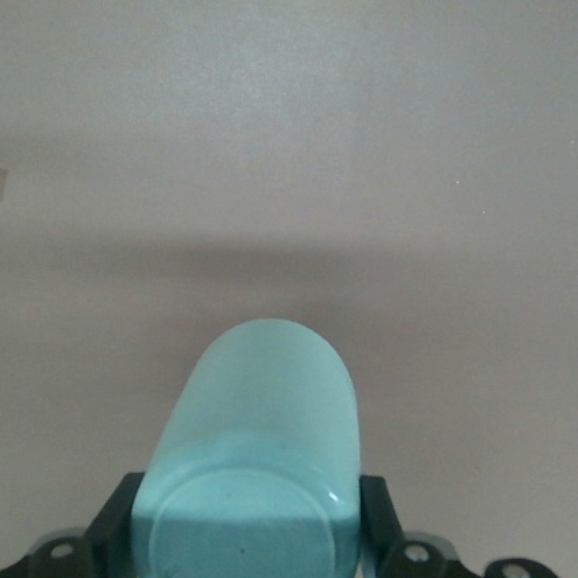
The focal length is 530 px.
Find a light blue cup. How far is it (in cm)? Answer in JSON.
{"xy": [245, 514], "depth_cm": 11.8}
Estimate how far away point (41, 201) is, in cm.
39.5
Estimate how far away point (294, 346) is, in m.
0.18
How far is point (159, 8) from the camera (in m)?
0.36
